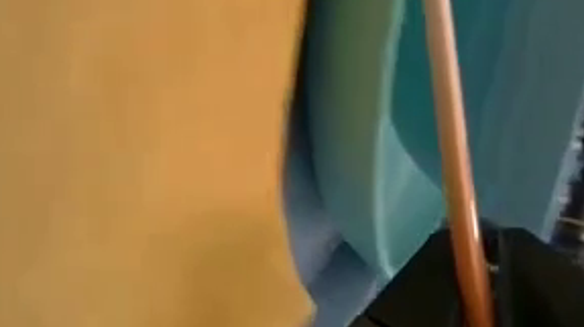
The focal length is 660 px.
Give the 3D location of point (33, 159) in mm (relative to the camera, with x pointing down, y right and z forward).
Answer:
(-1, -35, 100)

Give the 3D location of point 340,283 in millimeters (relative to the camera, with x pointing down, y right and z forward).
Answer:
(51, 22, 283)

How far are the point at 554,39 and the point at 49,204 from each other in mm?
142

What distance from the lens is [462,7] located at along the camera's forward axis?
203 millimetres

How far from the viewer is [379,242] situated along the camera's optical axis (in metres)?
0.23

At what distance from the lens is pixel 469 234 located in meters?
0.09

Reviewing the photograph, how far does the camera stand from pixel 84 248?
0.375 feet

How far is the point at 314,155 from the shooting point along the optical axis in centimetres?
22.6

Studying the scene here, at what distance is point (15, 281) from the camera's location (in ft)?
0.34

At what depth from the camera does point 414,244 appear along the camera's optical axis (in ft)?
0.95

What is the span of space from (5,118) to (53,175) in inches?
0.53

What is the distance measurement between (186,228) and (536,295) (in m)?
0.08

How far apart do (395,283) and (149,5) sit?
0.203 ft

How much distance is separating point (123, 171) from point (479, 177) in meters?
0.14

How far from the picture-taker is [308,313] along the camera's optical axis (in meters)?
0.18

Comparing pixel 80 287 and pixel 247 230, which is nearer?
pixel 80 287

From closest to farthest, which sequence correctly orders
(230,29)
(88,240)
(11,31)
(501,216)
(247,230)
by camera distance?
(11,31) → (88,240) → (230,29) → (247,230) → (501,216)

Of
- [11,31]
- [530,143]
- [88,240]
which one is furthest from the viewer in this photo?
[530,143]

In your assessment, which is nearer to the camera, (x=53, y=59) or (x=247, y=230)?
(x=53, y=59)

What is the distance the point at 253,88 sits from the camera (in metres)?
0.15

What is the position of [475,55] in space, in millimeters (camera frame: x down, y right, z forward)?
(-34, 58, 201)

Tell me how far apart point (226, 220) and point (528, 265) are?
85mm

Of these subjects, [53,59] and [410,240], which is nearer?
[53,59]
